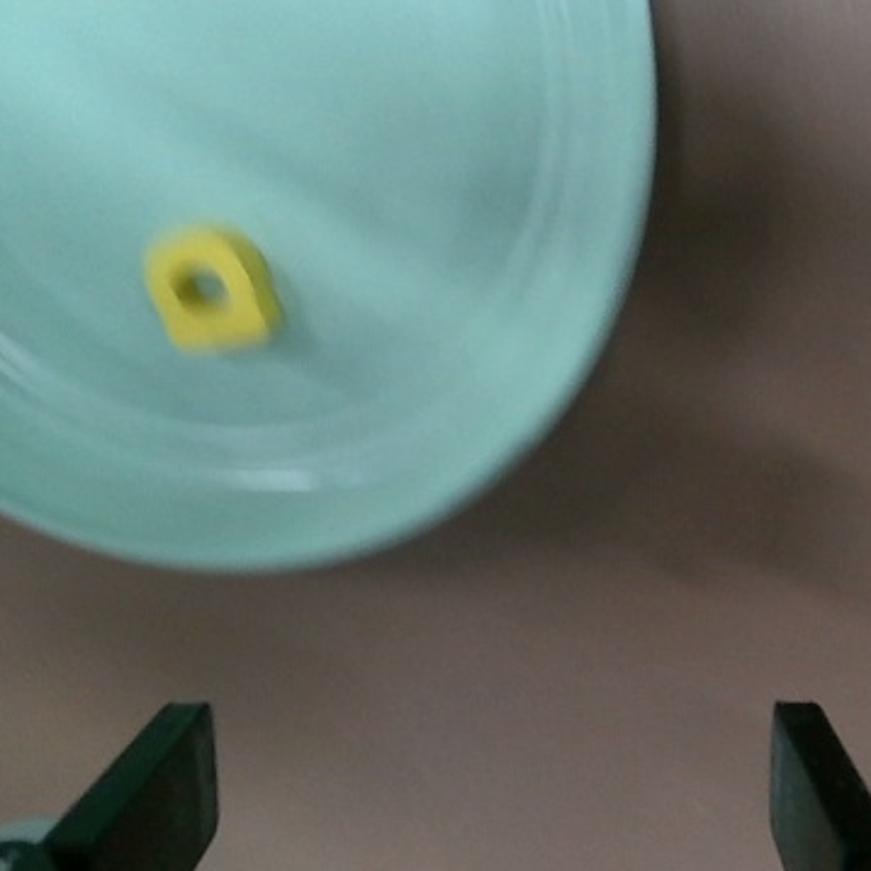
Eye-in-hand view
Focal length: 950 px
(1) Does the TCP fall short of the green plate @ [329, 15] after 5.1 cm along its heading?
Solution: no
(2) If you want to line up with the green plate, is it a left or a right move?
Solution: Pretty sure it's left.
(3) To line the tool tip up with the green plate, do you move up or down in the image?
Solution: Move the hand up.
